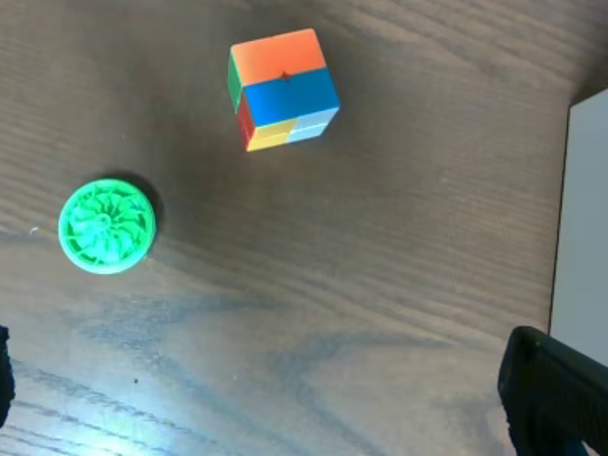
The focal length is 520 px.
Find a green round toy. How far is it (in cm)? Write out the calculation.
Location: (106, 217)
Opposite edges: (59, 226), (155, 226)
Apparent span = 155 − 59 = 96 px
Real span ≈ 5.1 cm
Distance = focal length × real span / apparent span = 520 × 5.1 / 96 = 27.6 cm
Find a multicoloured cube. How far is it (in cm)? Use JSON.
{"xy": [285, 102], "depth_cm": 27.7}
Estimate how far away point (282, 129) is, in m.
0.288
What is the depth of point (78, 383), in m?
0.281
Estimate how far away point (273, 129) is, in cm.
28.4
